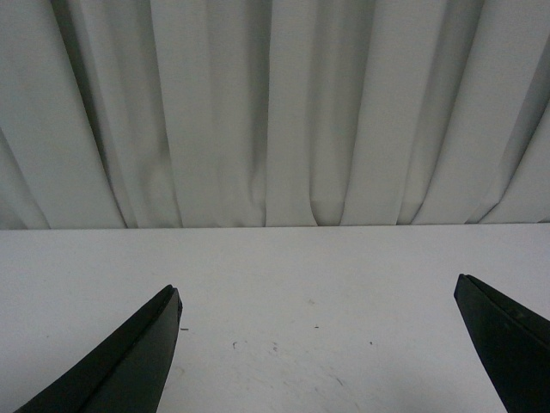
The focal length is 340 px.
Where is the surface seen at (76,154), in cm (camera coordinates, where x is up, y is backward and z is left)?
(8.2, -49.6, 29.1)

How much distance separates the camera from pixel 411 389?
1.112ft

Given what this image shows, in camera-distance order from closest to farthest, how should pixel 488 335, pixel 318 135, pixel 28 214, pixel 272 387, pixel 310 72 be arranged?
1. pixel 488 335
2. pixel 272 387
3. pixel 310 72
4. pixel 318 135
5. pixel 28 214

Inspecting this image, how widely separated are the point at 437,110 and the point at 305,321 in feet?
1.11

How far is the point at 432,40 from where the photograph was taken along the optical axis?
40.1cm

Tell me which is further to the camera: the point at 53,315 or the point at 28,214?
the point at 28,214

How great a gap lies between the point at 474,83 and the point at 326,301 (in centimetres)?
33.7

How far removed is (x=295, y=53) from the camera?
407 mm

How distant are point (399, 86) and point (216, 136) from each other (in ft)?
0.82

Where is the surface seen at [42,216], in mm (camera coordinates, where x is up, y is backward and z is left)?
(-10, -570, 391)

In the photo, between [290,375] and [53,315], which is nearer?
[290,375]

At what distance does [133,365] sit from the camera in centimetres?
7.4

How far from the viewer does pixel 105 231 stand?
0.58 m

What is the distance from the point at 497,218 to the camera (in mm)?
591

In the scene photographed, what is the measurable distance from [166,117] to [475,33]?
401 mm

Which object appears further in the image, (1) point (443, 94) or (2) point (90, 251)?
(2) point (90, 251)

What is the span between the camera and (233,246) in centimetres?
54.4

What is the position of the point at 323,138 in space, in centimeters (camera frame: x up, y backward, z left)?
(10.5, -49.6, -7.0)

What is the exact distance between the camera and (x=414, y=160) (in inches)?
20.22

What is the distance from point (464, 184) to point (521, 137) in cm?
9.9

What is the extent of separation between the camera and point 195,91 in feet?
1.43

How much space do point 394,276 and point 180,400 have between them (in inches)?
12.49

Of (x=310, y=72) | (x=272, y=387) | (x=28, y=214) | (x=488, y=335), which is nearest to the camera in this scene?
(x=488, y=335)
